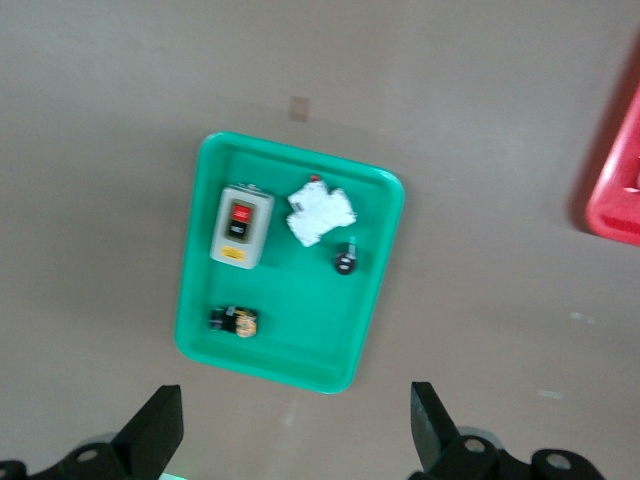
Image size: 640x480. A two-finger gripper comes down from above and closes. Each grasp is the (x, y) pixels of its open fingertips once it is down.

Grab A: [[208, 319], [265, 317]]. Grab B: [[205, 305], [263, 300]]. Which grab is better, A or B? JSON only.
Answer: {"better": "A", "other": "slips"}

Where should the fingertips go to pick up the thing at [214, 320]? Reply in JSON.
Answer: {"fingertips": [[208, 311], [265, 318]]}

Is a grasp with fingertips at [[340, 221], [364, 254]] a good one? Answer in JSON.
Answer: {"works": false, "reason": "slips"}

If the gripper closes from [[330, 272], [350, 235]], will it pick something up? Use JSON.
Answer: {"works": true}

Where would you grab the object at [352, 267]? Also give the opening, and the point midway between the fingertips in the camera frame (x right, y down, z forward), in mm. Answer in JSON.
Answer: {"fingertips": [[327, 254], [364, 259]], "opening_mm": 50, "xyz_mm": [30, 17, 517]}

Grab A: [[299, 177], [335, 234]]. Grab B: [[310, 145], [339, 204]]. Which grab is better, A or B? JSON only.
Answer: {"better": "A", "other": "finger_hits_object"}

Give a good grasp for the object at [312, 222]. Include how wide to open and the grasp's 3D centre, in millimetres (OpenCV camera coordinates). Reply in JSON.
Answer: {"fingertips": [[292, 189], [350, 226]], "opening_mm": 90, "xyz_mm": [-2, -47, 513]}

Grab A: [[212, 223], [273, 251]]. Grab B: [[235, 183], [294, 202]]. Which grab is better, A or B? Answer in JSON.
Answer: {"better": "A", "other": "finger_hits_object"}

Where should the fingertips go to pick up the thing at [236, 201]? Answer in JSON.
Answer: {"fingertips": [[218, 210], [269, 255]]}

